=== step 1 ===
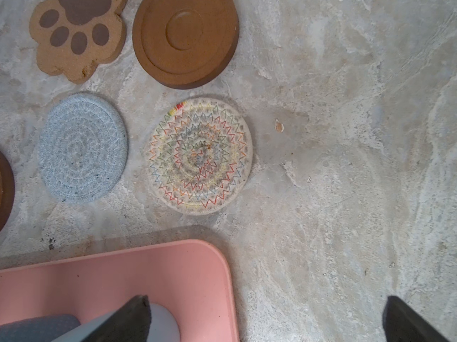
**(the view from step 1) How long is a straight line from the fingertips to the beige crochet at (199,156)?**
162 mm.

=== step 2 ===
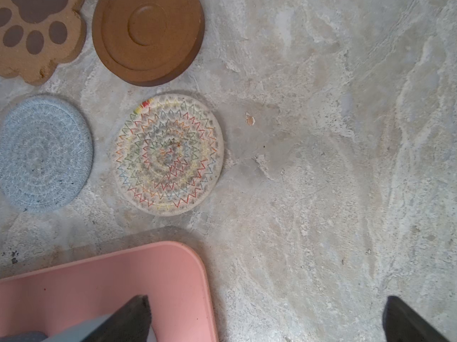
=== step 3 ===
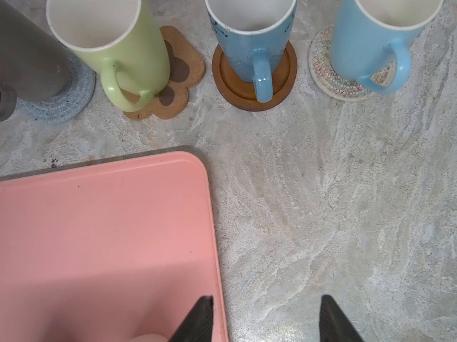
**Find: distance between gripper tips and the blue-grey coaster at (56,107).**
357 mm.

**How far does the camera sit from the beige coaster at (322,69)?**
311 mm.

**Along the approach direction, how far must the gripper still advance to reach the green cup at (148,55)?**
204 mm.

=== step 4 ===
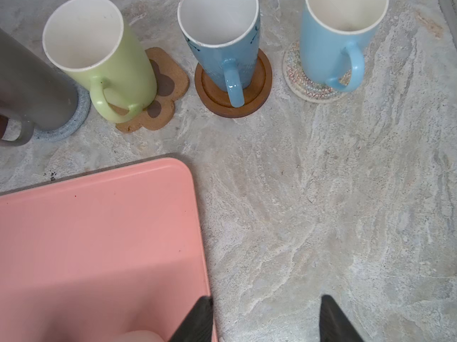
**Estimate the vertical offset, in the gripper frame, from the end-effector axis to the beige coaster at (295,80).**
Up by 45 mm.

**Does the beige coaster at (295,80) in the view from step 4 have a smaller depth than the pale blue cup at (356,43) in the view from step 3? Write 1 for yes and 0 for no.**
0

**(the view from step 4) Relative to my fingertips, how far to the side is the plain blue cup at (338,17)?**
Right by 100 mm.

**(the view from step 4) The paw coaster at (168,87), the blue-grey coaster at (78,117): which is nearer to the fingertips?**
The paw coaster.

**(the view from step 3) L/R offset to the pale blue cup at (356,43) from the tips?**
Right by 98 mm.

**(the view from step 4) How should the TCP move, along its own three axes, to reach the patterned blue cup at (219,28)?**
Left by 45 mm; up by 104 mm; forward by 269 mm.

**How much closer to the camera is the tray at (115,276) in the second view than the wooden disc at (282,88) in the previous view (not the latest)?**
84 mm.

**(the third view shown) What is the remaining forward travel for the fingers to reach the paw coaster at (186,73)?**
272 mm.

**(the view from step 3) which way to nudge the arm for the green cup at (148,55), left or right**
Left.

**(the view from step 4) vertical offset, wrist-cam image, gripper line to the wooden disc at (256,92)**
Up by 32 mm.

